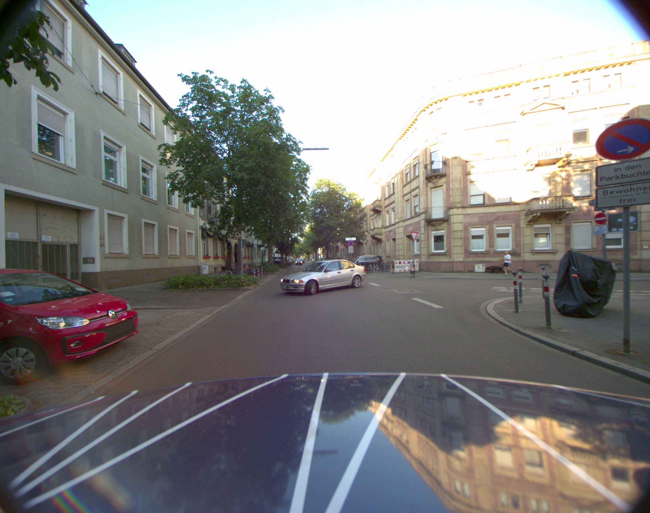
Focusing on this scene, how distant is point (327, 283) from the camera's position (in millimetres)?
9694

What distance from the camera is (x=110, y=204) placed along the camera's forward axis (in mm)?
11105

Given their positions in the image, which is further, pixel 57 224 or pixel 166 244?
pixel 166 244

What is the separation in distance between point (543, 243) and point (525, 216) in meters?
2.34

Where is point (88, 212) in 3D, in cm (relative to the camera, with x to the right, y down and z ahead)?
(-1044, -206, 1004)

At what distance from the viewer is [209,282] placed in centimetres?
1139

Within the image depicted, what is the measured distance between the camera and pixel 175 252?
1692 centimetres

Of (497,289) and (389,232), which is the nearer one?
(497,289)

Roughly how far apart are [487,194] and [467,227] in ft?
9.16

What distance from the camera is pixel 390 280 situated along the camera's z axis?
1584 centimetres

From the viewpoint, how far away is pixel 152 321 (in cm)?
645

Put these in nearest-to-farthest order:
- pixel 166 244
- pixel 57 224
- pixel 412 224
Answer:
1. pixel 57 224
2. pixel 166 244
3. pixel 412 224

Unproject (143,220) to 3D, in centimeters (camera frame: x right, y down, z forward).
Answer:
(-1071, -228, 1337)

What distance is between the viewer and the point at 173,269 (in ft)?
53.4

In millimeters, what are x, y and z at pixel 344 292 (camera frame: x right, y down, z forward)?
(836, 1536, 10406)

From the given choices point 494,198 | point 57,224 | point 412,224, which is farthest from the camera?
point 412,224

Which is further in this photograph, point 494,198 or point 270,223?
point 270,223

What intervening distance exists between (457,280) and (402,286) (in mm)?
5976

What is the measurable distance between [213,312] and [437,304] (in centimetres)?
732

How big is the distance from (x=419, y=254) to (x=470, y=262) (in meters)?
4.07

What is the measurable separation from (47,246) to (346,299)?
11788 millimetres

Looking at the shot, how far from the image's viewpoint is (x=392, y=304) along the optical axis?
7.63 meters

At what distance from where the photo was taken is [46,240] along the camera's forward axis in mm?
8868
